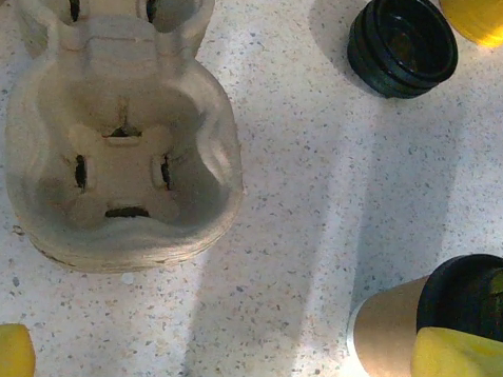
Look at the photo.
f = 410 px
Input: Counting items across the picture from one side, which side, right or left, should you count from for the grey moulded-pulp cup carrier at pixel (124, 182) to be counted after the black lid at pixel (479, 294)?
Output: right
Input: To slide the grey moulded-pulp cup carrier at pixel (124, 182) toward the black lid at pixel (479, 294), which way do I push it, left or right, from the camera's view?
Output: right
